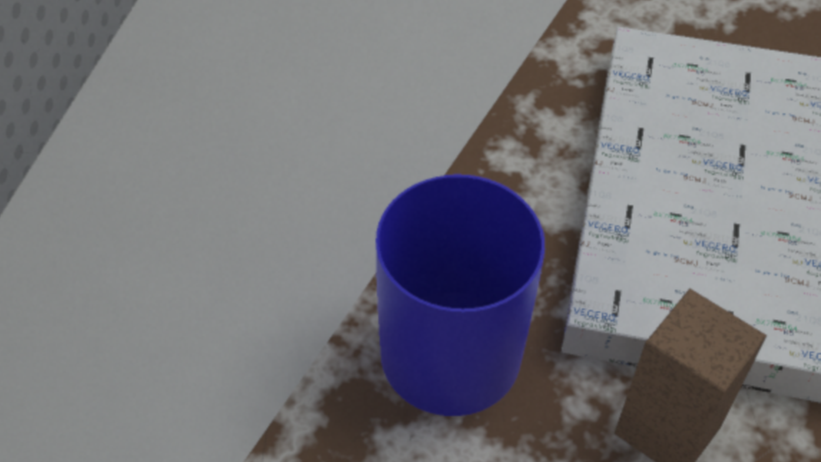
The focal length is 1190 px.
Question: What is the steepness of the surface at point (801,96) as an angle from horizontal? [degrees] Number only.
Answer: 0

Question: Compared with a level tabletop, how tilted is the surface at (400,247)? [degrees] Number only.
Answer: 89

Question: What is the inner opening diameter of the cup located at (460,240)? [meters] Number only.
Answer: 0.072

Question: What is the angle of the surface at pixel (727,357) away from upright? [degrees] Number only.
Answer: 90

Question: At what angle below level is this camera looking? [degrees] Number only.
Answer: 54

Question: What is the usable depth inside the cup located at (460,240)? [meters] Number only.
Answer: 0.095

